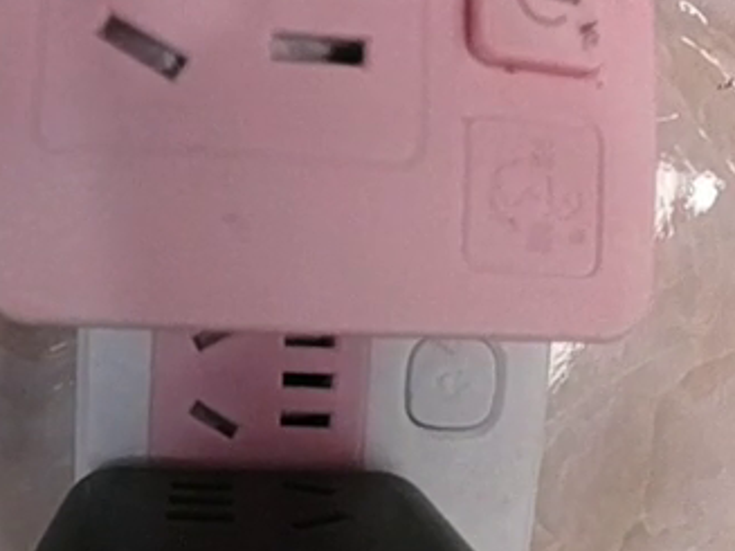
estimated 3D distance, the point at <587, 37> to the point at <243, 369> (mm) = 66
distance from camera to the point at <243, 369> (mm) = 109
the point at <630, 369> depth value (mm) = 168
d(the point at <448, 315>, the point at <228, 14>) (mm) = 30
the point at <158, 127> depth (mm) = 61
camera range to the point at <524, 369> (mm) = 124
